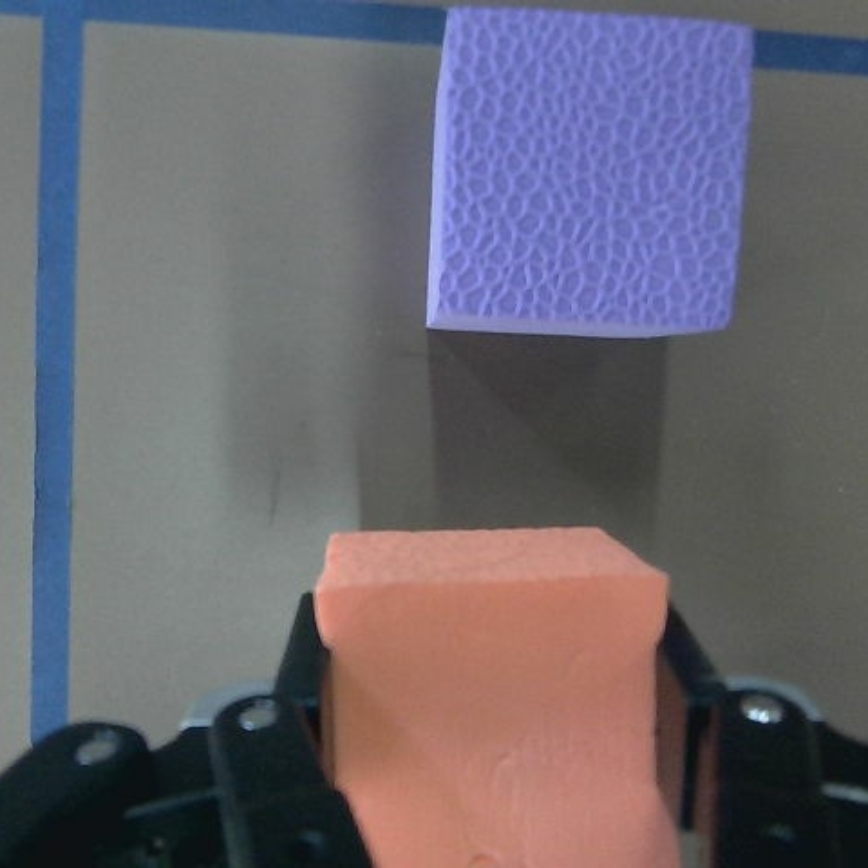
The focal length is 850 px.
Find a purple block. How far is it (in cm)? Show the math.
Location: (594, 131)
Opposite edges: (435, 167), (742, 181)
Span in pixels = √((742 - 435)² + (181 - 167)²) = 307 px
Actual span ≈ 5.9 cm
Depth = focal length · actual span / span in pixels = 850 · 5.9 / 307 = 16.3 cm
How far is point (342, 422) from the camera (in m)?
0.224
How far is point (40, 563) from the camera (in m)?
0.224
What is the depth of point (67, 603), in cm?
22.5
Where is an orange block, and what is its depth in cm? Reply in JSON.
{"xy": [492, 686], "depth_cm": 13.7}
